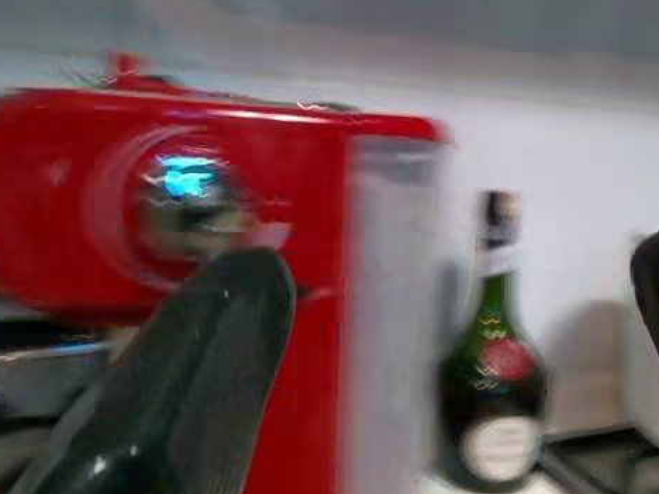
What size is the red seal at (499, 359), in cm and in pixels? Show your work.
True size ≈ 4.7 cm
Edges: (480, 359), (534, 359)
Apparent size = 534 − 480 = 54 px
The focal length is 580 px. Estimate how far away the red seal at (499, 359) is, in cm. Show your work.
Distance = focal length × true size ÷ apparent size = 580 × 4.7 ÷ 54 = 50.5 cm
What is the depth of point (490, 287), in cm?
47.7
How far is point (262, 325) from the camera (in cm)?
8.4
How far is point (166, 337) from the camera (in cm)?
6.5
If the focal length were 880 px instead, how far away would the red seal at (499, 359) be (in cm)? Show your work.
Distance = focal length × true size ÷ apparent size = 880 × 4.7 ÷ 54 = 76.6 cm
